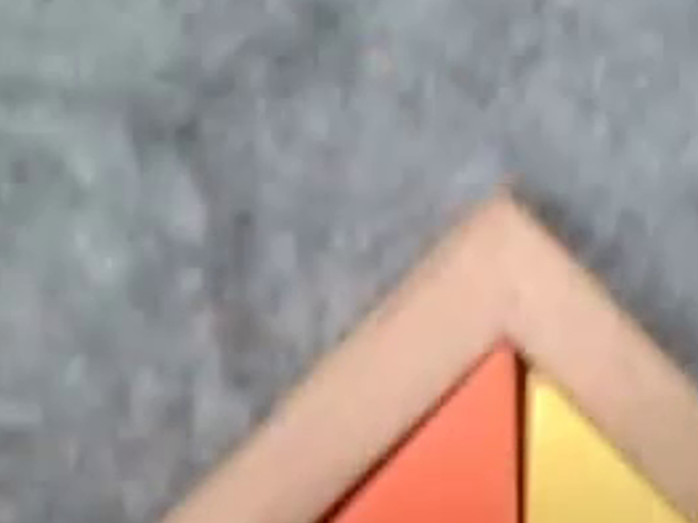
Q: I'd like the distance from the camera to the surface at <505, 107>. Measure in inches. No need to be exact. Just the number.
A: 5
Q: At what distance from the camera does the orange triangle seen at <439, 503> appear? Measure in inches. No need to be exact. Just the number.
A: 5
Q: What's the length of the vector from the orange triangle seen at <439, 503> to the surface at <333, 43>? Measure in inches. No need to be exact. Just the number.
A: 2
Q: Where along the depth axis is the surface at <545, 118>, counting from the camera? Measure in inches. No need to be exact. Just the number.
A: 5
Q: In three-dimensional space, how far apart are the surface at <415, 399> and the surface at <691, 463>? Measure in inches. No need to be exact. Just the number.
A: 1
